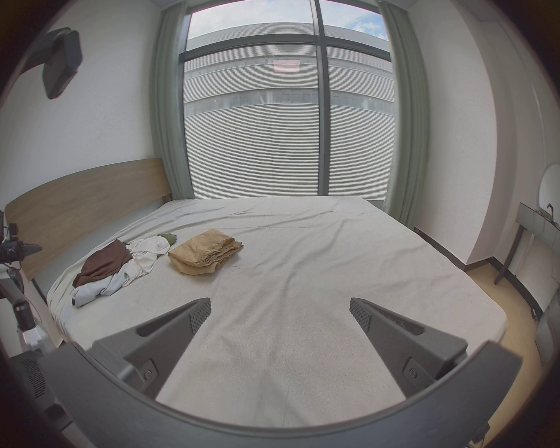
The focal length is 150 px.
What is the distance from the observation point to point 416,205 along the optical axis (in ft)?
4.045

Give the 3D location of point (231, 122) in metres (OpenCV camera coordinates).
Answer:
(-0.463, -0.982, 1.248)

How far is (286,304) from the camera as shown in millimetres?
365

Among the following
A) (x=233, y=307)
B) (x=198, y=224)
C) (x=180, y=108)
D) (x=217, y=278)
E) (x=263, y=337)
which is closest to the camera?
(x=263, y=337)

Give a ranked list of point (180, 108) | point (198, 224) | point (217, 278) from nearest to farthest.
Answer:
point (217, 278) → point (198, 224) → point (180, 108)

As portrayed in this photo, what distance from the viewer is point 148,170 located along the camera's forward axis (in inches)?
42.24

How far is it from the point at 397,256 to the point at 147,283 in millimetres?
956

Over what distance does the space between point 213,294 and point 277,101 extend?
1.579 meters

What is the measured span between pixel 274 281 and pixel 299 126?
4.590 feet

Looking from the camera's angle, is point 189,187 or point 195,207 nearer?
point 195,207

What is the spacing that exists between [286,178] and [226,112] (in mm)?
892

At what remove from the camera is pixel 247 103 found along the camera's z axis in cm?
117.7

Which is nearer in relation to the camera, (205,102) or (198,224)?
(198,224)

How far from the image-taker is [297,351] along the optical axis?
0.832 feet

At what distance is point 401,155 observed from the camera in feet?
3.637

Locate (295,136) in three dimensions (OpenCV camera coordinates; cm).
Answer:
(15.3, -83.6, 131.4)

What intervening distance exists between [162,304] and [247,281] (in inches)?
10.76

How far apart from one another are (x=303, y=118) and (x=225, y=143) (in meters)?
0.791

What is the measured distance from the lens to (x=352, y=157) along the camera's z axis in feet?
4.145

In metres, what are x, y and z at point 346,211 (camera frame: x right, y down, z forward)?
(0.459, -0.090, 0.976)

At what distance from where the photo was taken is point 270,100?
116.9 centimetres

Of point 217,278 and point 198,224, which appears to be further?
point 198,224

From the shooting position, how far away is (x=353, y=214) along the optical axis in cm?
92.1
